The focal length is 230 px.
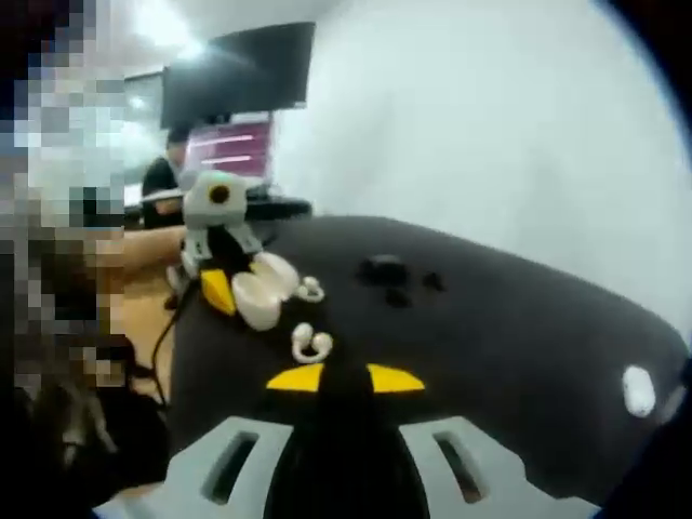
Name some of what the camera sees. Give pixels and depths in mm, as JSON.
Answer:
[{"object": "matte black desk", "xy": [509, 324], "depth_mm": 186}]

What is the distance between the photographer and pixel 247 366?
131 millimetres

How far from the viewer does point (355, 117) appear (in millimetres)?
948

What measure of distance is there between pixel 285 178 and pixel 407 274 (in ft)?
5.507

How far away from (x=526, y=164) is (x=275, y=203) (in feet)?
4.113

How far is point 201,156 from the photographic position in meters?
0.653

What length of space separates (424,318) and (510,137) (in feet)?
1.890

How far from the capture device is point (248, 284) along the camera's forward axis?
17.1cm

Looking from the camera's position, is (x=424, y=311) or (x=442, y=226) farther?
(x=442, y=226)

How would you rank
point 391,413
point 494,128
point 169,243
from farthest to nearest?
point 494,128 > point 169,243 > point 391,413

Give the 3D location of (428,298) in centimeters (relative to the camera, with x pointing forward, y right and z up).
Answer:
(24.3, 9.1, -4.3)

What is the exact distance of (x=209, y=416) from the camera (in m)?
0.086

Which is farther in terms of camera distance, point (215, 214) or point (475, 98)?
point (475, 98)

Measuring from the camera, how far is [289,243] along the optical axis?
1.410ft

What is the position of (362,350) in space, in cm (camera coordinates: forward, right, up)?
(15.8, 1.1, -6.6)

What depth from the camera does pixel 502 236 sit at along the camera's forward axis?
526mm

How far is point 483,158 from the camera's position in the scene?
1.714 feet

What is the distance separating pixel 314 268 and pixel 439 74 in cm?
78.0
